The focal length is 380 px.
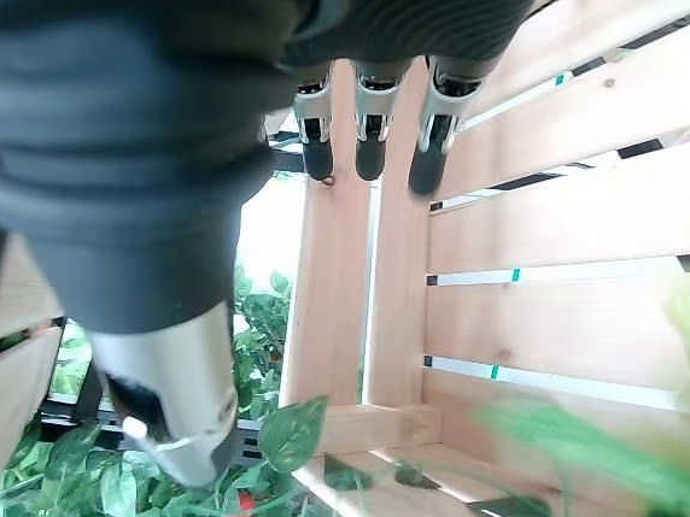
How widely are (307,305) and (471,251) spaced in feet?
0.55

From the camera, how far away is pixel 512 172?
35.4 cm

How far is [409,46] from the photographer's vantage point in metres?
0.09

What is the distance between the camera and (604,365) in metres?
0.26

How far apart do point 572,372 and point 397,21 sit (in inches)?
10.76

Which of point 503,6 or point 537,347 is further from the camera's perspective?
point 537,347

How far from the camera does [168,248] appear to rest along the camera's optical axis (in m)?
0.06

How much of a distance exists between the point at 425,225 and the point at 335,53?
35.8 centimetres

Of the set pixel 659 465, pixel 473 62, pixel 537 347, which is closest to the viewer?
pixel 473 62

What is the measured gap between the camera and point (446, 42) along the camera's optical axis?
8.7 cm

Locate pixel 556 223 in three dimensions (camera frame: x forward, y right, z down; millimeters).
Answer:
(308, 163, -27)

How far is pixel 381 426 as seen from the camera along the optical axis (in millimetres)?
337

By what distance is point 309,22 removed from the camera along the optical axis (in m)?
0.06

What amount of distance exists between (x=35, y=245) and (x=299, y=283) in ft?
1.02

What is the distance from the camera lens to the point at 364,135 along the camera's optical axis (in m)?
0.19

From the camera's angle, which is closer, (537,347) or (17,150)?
(17,150)

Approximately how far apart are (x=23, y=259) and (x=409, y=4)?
0.580ft

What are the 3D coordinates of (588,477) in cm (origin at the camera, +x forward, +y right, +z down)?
(24.0, 14.7, 13.4)

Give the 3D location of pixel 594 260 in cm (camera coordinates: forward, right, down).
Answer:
(27.6, 17.0, 0.2)

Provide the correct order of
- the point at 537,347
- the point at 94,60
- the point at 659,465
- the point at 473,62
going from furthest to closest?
1. the point at 537,347
2. the point at 659,465
3. the point at 473,62
4. the point at 94,60

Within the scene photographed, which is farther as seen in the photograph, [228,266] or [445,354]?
[445,354]

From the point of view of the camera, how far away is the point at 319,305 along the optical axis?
0.37m

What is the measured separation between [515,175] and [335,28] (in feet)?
1.03
